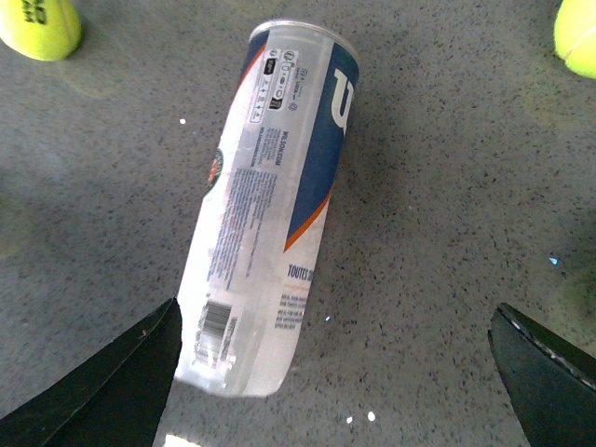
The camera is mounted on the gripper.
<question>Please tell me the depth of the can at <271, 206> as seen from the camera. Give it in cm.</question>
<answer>19.4 cm</answer>
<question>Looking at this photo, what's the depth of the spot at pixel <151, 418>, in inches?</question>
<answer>3.4 in</answer>
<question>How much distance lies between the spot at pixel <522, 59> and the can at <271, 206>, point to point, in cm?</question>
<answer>20.3 cm</answer>
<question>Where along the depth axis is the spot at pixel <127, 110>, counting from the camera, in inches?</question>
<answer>12.9 in</answer>
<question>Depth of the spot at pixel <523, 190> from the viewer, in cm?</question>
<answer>23.1 cm</answer>
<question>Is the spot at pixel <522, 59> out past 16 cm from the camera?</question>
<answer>Yes</answer>
